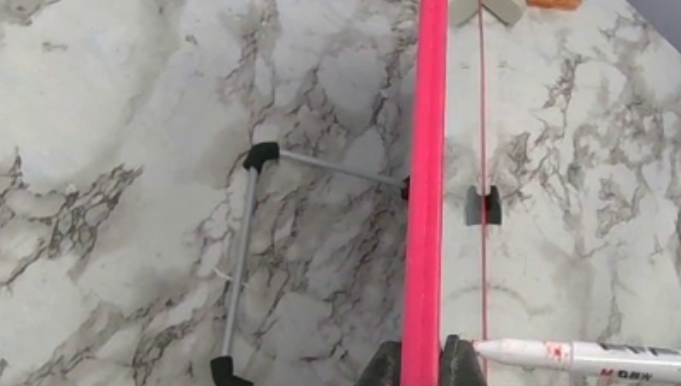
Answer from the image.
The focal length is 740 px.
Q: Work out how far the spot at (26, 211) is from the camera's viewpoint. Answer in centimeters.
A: 38.2 cm.
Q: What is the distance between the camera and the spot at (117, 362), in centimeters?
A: 36.1 cm.
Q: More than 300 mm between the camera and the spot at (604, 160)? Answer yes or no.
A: Yes.
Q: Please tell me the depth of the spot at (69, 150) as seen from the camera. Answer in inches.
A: 16.1 in.
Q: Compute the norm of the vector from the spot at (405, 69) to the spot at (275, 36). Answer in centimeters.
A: 10.1 cm.
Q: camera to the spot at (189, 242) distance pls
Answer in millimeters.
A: 410 mm.
